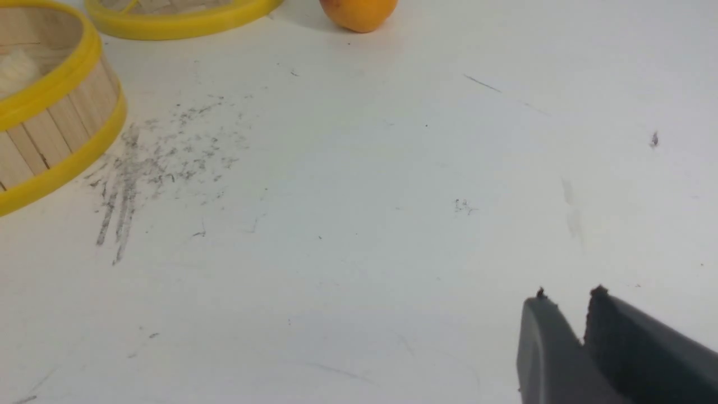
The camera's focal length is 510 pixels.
**Question:** From this vantage point, how far off is point (325, 112)? Measure in centimeters.
**Answer:** 41.1

**Question:** Give the depth of point (261, 187) relative to the camera. Measure in centimeters.
**Answer:** 34.7

**Question:** Calculate the distance from point (79, 39) to point (155, 200). Measure in centimeters.
**Answer:** 17.3

**Question:** At what distance from the camera does point (79, 39) appear? Measure in centimeters.
**Answer:** 41.0

**Question:** Say the depth of point (259, 184). Measure in centimeters.
**Answer:** 34.9

